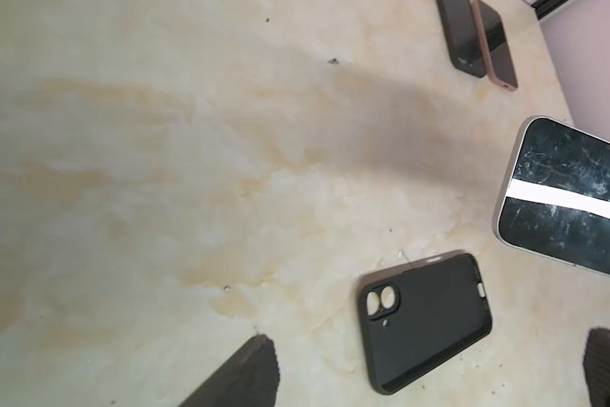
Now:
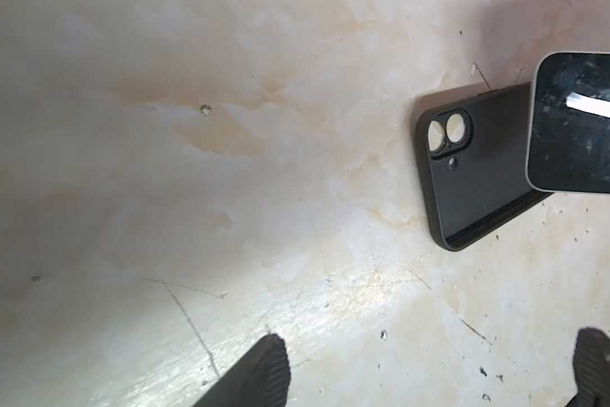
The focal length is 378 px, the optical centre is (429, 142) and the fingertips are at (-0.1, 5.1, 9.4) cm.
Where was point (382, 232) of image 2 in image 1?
[333, 378]
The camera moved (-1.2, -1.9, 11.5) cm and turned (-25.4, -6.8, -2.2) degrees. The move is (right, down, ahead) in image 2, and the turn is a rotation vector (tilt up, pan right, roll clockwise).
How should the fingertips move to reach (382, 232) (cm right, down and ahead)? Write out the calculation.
Same point in image 1: (333, 378)
Lens distortion: small, but non-square pixels can throw off triangulation
Depth by eye ≈ 18.6 cm
Right of the camera ≈ -2.3 cm
Down from the camera ≈ 4.1 cm
Offset = (right, down, depth) - fingertips = (-2.3, 4.1, 18.6) - (-0.1, 5.1, 9.4) = (-2.2, -1.0, 9.2) cm
Would the fingertips close on that exact spot? no
